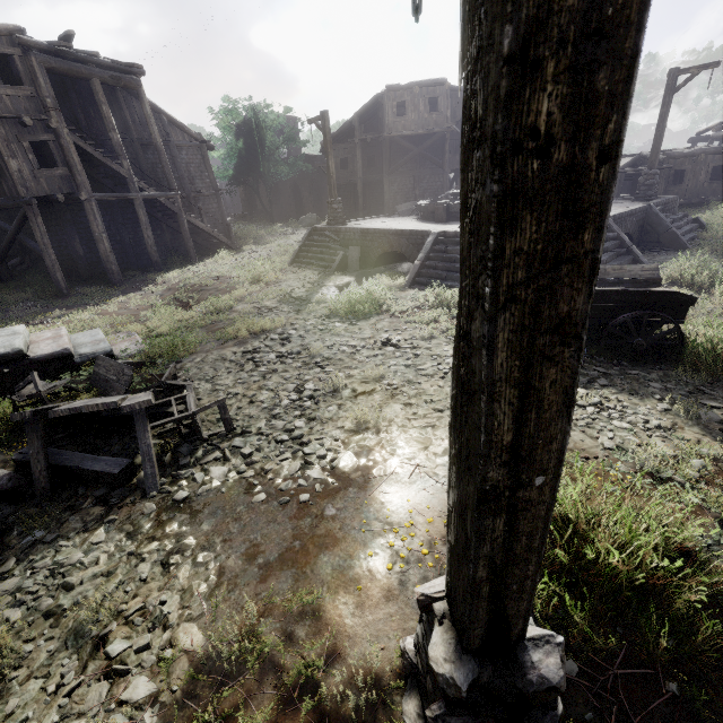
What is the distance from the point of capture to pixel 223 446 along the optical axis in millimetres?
5145

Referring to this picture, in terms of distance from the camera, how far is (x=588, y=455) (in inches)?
170

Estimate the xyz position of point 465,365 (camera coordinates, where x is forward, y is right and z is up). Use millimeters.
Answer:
(1151, 333, -13)

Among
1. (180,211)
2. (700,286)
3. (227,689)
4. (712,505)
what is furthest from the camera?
(180,211)

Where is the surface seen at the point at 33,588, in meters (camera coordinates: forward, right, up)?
(3.44, -3.12, -2.15)

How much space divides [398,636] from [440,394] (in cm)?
364

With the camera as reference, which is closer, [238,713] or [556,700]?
[556,700]

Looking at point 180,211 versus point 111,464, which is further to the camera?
point 180,211

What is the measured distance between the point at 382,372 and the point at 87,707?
5284 millimetres

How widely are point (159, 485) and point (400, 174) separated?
31523mm

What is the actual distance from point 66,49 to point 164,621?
2194 centimetres

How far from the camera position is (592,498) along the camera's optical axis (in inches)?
151

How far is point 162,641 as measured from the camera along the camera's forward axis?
2.90 m

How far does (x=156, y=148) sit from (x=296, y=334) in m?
17.2

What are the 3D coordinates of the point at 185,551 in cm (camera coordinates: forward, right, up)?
(367, -179, -193)

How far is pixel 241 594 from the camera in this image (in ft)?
10.6

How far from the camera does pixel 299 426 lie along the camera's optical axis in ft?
17.9

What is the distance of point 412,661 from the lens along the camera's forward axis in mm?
2242

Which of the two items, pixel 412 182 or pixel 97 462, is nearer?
pixel 97 462

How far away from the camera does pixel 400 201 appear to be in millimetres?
31188

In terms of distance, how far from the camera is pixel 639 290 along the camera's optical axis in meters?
6.13

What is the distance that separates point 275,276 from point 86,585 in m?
13.3

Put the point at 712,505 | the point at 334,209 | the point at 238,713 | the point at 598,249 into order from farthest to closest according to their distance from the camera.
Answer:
1. the point at 334,209
2. the point at 712,505
3. the point at 238,713
4. the point at 598,249
